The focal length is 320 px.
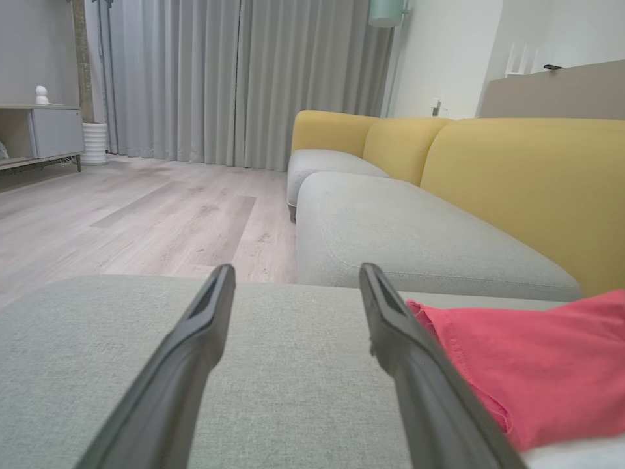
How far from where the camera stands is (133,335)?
0.929ft

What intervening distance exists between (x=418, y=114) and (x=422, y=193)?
1527 mm

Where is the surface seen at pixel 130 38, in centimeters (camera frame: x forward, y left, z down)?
(309.1, 181.7, -196.2)

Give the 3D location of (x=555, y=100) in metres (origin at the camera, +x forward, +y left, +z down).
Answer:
(1.275, -0.943, -0.522)

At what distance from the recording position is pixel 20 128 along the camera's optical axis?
189.6 centimetres

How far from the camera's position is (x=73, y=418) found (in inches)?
7.67

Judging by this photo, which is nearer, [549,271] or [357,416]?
[357,416]

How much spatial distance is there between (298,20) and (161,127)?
1.791 metres

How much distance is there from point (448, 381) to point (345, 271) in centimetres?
54.5

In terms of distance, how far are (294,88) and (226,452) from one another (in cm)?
362.5

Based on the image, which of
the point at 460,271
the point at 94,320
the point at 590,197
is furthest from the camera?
the point at 590,197

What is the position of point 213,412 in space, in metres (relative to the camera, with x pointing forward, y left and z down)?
(0.212, 0.070, 0.125)

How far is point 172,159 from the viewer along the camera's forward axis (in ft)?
11.407

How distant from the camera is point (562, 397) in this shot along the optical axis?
0.709ft

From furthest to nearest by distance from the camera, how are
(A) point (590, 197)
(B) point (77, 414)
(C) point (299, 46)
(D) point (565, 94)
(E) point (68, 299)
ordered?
1. (C) point (299, 46)
2. (D) point (565, 94)
3. (A) point (590, 197)
4. (E) point (68, 299)
5. (B) point (77, 414)

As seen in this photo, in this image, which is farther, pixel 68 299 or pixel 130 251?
pixel 130 251

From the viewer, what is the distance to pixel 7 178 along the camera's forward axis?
6.679 feet

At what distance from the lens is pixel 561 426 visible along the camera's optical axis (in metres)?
0.202

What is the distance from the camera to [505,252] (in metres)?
0.709

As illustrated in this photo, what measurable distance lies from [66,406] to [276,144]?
3.544 metres

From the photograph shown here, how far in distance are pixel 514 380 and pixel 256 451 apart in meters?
0.188

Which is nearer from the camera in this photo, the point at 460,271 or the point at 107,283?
the point at 107,283

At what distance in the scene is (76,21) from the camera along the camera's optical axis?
7.994ft
